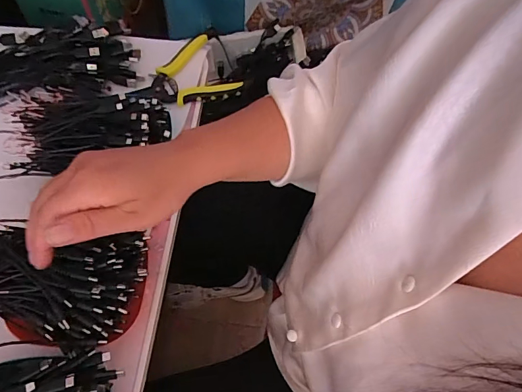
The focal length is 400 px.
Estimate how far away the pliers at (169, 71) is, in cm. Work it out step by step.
Edges: (125, 97), (242, 83)
Real size across the line of sight: about 16.3 cm
Size in the image = sqrt((242 - 125)^2 + (97 - 83)^2) = 118 px
Distance from the camera = focal length * real size / size in the image = 400 * 16.3 / 118 = 55.3 cm
